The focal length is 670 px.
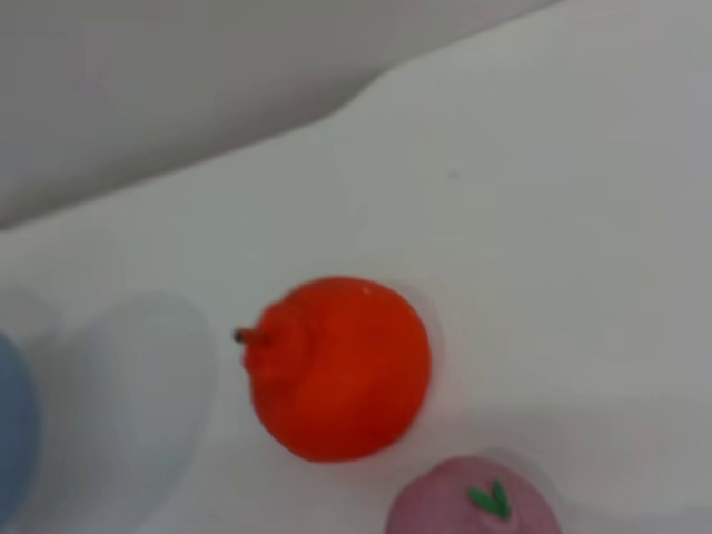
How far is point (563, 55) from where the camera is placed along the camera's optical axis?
0.364 meters

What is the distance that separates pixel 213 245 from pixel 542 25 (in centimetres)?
23.2

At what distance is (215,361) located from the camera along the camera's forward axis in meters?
0.391

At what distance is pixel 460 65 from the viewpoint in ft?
1.277

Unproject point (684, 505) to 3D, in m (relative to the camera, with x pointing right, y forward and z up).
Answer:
(0.127, 0.268, -0.093)

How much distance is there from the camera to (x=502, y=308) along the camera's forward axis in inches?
12.84

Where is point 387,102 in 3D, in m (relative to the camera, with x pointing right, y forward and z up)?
(0.014, 0.402, 0.099)

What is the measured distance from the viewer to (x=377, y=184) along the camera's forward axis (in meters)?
0.384

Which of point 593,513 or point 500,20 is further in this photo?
point 500,20

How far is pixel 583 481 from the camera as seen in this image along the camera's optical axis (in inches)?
11.25

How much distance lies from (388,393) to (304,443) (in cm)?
4.6

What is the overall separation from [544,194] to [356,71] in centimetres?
14.4

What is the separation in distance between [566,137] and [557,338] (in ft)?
0.346

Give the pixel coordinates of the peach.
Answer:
(475, 504)

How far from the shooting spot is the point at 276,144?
0.428 metres

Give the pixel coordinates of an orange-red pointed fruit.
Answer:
(340, 366)

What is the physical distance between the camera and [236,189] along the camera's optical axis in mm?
432
